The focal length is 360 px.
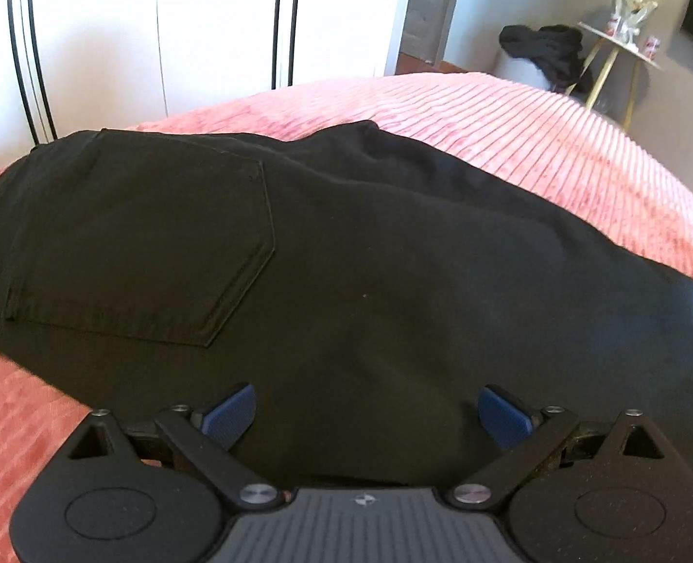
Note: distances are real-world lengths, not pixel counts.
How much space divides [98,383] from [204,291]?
0.245 ft

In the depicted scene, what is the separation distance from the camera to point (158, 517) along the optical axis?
0.158 ft

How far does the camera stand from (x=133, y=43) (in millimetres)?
739

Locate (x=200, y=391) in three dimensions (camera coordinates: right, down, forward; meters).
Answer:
(-0.065, 0.047, 0.147)

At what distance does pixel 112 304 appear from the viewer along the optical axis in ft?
0.560

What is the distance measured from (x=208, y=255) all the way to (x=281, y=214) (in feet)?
0.168

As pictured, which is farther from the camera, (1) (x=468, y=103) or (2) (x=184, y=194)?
(1) (x=468, y=103)

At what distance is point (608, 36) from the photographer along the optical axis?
1027 millimetres

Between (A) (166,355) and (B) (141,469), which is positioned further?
(A) (166,355)

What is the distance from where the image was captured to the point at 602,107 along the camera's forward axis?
5.010 ft

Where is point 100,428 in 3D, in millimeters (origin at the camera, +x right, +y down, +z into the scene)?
(-68, 39, 77)

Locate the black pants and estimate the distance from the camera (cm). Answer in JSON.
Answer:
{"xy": [352, 264], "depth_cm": 19.8}

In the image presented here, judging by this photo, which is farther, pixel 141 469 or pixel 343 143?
pixel 343 143

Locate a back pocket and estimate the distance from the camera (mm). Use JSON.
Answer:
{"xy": [137, 235], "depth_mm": 203}

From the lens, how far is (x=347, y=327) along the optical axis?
17.2cm

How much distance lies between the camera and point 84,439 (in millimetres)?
72

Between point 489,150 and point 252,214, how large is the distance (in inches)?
9.76

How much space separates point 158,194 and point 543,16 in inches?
98.51

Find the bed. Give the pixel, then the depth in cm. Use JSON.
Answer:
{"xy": [530, 134], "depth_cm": 39.0}

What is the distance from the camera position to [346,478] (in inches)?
4.98
